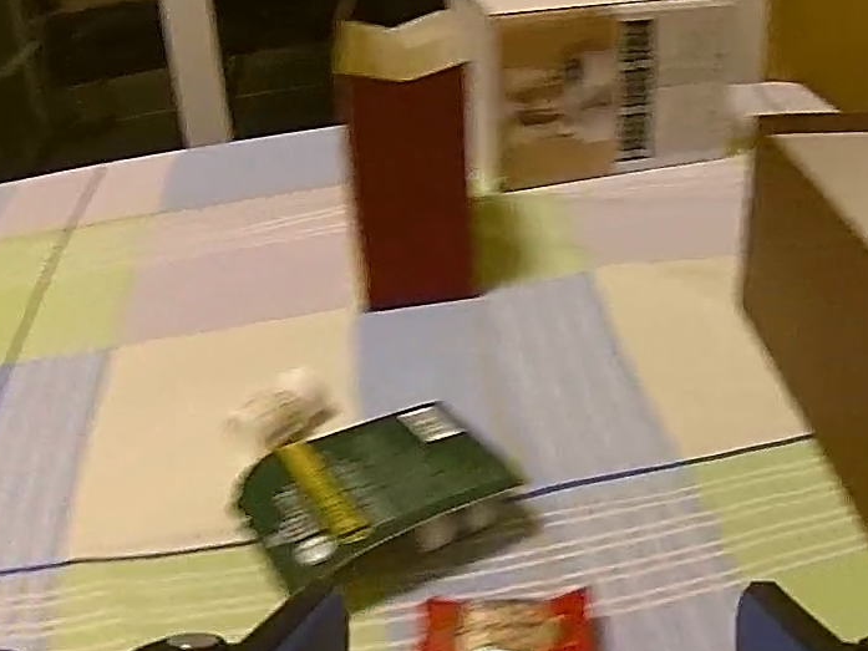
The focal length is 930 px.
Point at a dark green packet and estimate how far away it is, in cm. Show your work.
Position in the image: (394, 487)
Endpoints: (254, 531), (503, 460)
Apparent size = √((503 − 254)² + (531 − 460)²) = 259 px
Real size ≈ 10.9 cm
Distance = focal length × real size / apparent size = 930 × 10.9 / 259 = 39.1 cm
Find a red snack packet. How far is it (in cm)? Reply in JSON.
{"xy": [485, 650], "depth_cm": 31.9}
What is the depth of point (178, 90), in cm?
163.4
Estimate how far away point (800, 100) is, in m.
0.803
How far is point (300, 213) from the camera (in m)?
0.632
